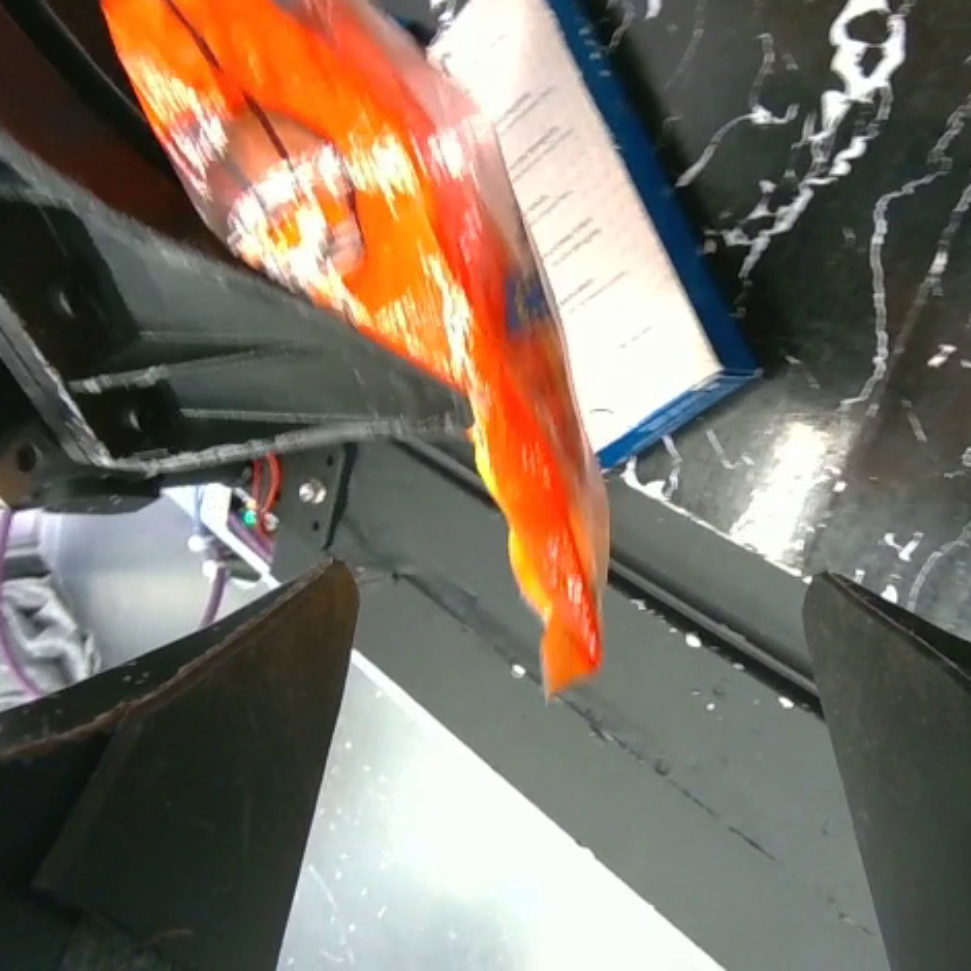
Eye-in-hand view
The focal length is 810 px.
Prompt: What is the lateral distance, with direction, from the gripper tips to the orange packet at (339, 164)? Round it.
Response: Left: 4 centimetres

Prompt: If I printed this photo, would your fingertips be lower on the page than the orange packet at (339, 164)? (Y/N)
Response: Y

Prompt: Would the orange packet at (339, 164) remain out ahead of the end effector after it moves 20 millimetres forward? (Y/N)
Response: Y

